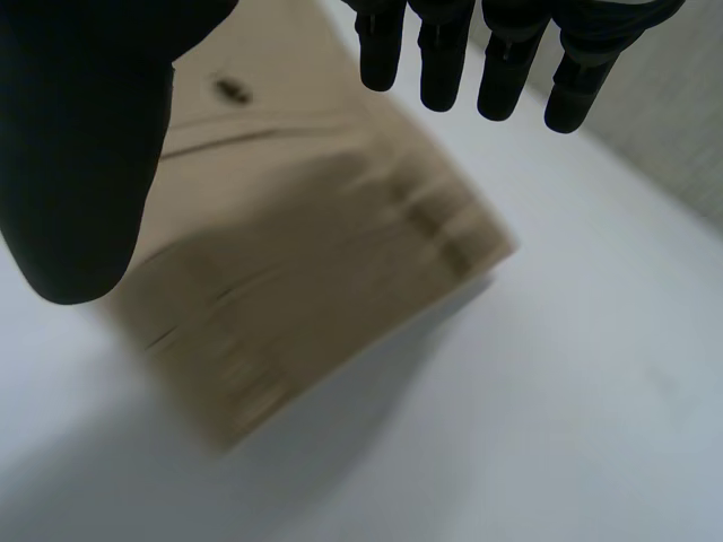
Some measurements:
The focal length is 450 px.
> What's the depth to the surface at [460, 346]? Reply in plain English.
Approximately 21.3cm.
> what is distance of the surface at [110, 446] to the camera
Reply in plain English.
About 12.6cm from the camera.
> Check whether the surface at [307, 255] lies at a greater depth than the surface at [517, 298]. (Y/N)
N
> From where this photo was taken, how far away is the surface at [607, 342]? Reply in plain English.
Somewhere near 26.8cm.
